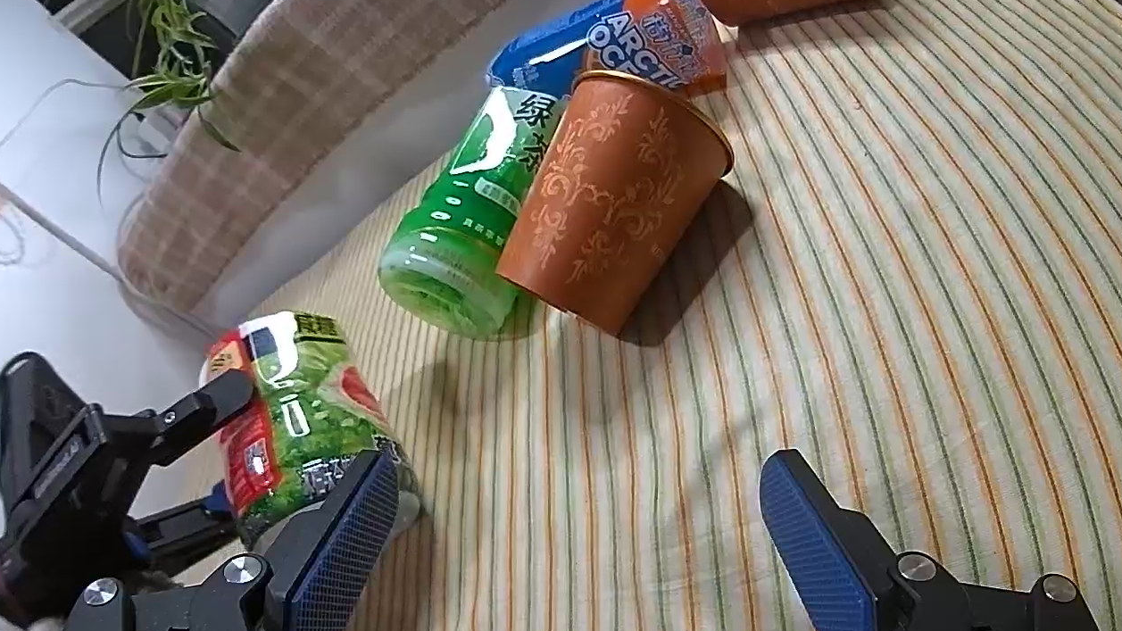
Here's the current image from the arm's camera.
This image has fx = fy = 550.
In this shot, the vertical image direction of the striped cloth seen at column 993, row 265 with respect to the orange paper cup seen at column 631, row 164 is down.
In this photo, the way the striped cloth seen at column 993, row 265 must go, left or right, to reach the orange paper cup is left.
